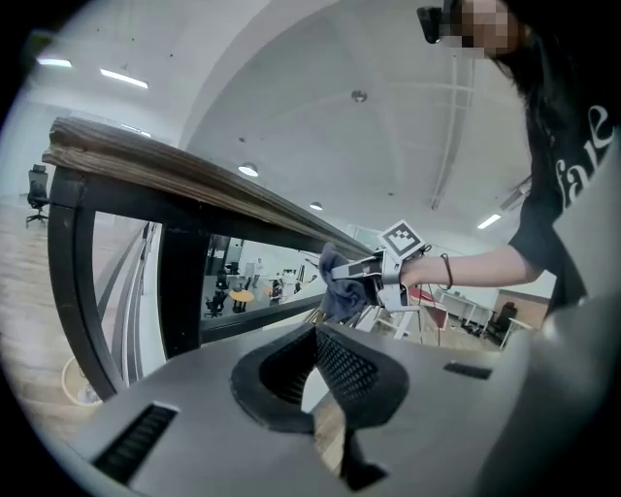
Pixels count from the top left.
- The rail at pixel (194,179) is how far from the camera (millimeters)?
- ~134mm.
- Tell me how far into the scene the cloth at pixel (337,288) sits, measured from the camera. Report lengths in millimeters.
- ~286mm.
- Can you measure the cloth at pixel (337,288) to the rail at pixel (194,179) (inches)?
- ~11.4in.
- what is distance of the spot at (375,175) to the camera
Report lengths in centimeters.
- ~415.5cm.
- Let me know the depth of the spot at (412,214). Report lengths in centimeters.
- ~502.2cm.
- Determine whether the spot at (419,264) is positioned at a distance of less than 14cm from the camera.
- No.
